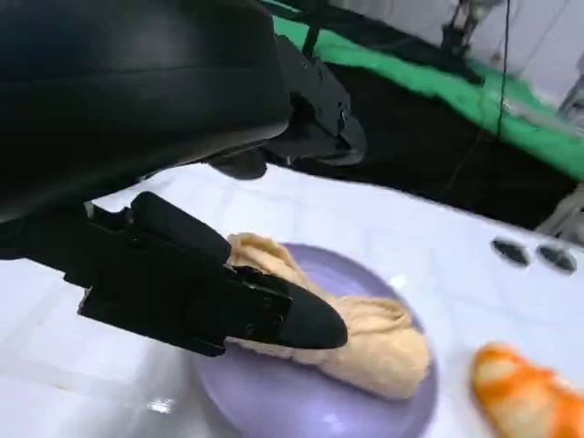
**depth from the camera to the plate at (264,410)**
9.5 in

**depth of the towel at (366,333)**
9.8 in

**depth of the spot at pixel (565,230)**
31.7 in

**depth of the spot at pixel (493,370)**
11.9 in

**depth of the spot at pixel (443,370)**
12.3 in

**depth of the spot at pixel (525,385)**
11.0 in

